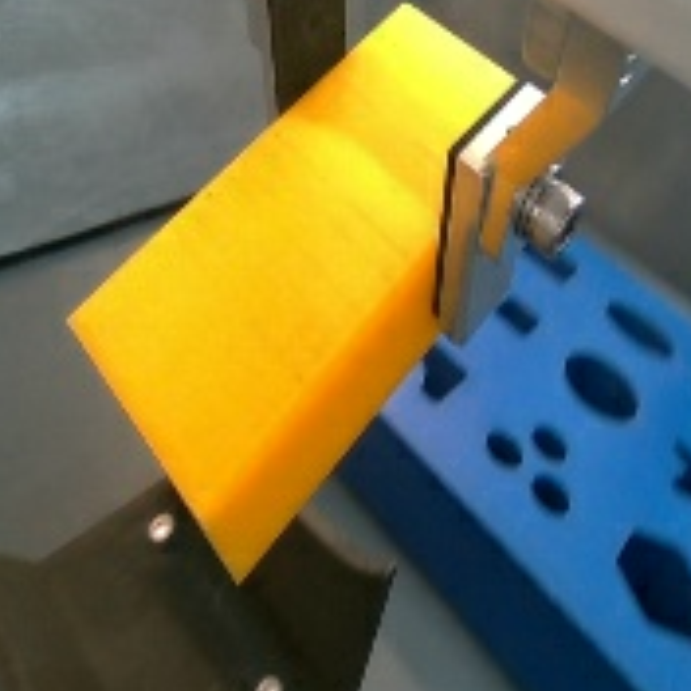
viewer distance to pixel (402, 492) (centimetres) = 29.6
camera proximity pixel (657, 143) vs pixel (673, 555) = pixel (673, 555)
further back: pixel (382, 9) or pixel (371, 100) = pixel (382, 9)
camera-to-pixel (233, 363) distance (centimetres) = 11.1
